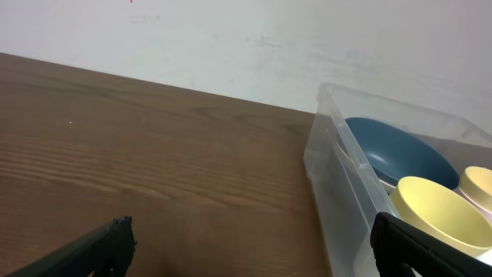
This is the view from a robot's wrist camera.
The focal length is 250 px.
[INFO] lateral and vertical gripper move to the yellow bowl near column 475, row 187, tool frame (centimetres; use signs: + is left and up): [-26.9, -10.7]
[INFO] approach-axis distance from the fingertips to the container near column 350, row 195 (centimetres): 12.9
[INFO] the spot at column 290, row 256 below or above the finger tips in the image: below
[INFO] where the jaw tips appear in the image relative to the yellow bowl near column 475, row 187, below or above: below
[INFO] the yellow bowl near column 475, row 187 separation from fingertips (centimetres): 33.4
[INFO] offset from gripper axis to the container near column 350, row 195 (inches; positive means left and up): [-4.1, -3.5]
